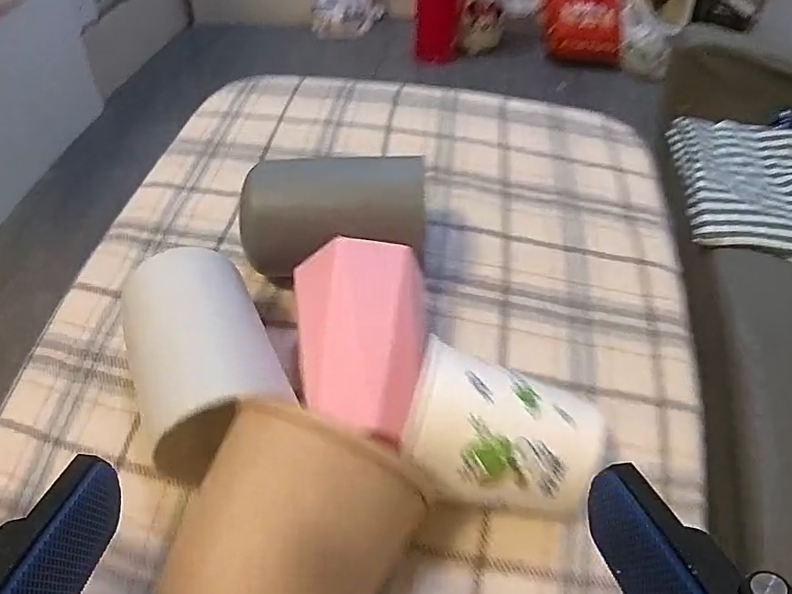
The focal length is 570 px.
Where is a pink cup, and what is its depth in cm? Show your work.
Location: (357, 340)
Opposite edges: (298, 343), (426, 335)
Size in the image = √((426 − 298)² + (343 − 335)²) = 128 px
True size ≈ 5.9 cm
Distance = focal length × true size / size in the image = 570 × 5.9 / 128 = 26.3 cm
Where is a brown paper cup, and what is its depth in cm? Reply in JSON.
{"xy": [287, 531], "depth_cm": 17.5}
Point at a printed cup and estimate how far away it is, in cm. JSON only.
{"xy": [498, 432], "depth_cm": 21.2}
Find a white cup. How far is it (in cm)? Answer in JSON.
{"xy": [204, 345], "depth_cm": 23.4}
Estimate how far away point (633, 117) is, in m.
1.384
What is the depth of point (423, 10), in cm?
144.2
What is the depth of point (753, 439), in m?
0.471
